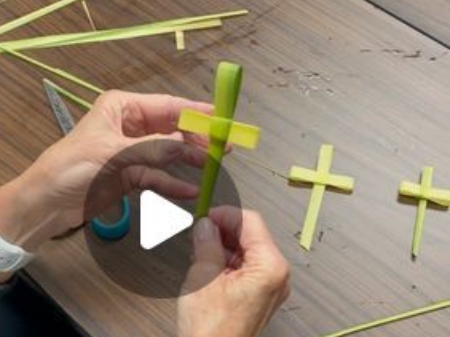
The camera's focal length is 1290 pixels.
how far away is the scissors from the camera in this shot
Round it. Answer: About 113 cm.
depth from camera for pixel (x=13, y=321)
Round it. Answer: About 123 cm.
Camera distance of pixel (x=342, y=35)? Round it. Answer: About 119 cm.
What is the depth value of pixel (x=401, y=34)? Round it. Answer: About 119 cm.
